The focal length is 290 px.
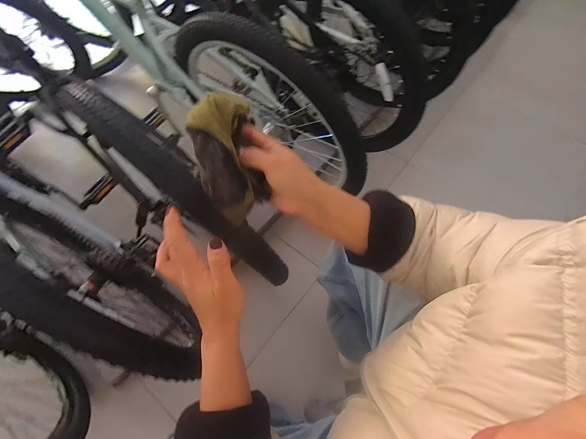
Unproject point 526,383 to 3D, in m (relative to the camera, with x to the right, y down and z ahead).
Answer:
(0.148, 0.105, 0.186)

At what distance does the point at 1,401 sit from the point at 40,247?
0.322 meters

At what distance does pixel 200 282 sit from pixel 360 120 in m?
0.841

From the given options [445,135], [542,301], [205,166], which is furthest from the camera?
[445,135]

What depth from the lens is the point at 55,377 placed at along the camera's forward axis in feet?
2.605

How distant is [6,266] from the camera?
1.090 ft

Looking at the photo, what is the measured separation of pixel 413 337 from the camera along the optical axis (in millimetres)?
292

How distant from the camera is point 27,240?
647 mm

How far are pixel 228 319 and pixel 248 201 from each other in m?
0.140

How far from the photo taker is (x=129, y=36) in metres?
0.833

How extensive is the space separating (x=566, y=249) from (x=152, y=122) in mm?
1080

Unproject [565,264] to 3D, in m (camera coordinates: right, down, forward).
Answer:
(0.186, 0.031, 0.200)

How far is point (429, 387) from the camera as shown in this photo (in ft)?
0.825

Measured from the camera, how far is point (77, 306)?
1.201 feet

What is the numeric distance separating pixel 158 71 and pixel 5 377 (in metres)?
0.870

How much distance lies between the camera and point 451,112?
1605mm

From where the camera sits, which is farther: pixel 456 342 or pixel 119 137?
pixel 119 137

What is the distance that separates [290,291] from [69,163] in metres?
1.004

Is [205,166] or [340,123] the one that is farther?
[340,123]

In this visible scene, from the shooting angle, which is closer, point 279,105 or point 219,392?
point 219,392

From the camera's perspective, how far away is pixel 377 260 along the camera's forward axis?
0.495m

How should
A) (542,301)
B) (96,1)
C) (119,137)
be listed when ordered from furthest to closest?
(96,1) → (119,137) → (542,301)

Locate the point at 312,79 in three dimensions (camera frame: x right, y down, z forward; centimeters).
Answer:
(3.7, -26.4, 55.2)
